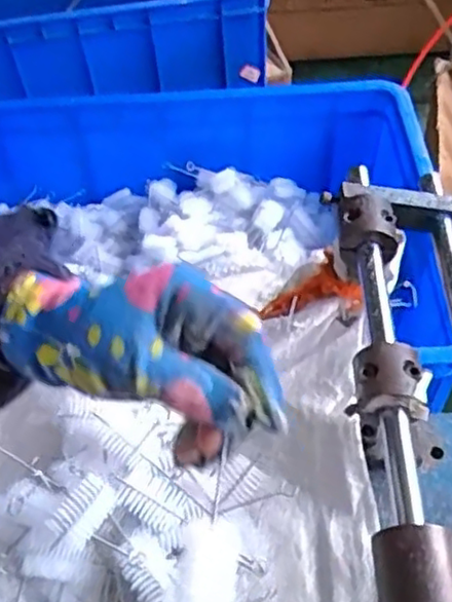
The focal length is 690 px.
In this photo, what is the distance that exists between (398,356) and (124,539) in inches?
7.38

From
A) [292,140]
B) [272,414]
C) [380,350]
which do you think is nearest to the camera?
[272,414]

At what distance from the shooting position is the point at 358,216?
0.450 m

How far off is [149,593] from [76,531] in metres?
0.052

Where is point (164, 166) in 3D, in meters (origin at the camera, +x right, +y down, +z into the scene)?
(-0.083, -0.182, 0.924)

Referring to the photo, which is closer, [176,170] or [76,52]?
[176,170]

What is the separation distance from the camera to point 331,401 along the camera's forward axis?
0.472 meters

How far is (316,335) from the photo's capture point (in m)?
0.509

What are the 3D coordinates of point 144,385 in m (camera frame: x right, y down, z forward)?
(-0.035, 0.036, 0.290)

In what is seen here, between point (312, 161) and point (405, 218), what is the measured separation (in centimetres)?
44.5

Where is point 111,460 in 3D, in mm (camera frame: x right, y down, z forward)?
(-71, 98, 423)

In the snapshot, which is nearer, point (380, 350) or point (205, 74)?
point (380, 350)

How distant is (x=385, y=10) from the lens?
167.6 centimetres

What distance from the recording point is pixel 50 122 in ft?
3.020

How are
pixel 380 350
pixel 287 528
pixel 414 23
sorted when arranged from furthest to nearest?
1. pixel 414 23
2. pixel 287 528
3. pixel 380 350

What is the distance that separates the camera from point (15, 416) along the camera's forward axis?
18.40 inches

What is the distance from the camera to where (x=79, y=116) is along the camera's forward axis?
908mm

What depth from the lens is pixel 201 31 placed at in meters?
1.103

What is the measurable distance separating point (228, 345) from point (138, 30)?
88.5cm

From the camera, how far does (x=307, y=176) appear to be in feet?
2.991

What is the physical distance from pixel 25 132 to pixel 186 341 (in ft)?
2.348

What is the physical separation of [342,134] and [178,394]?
66.0 cm
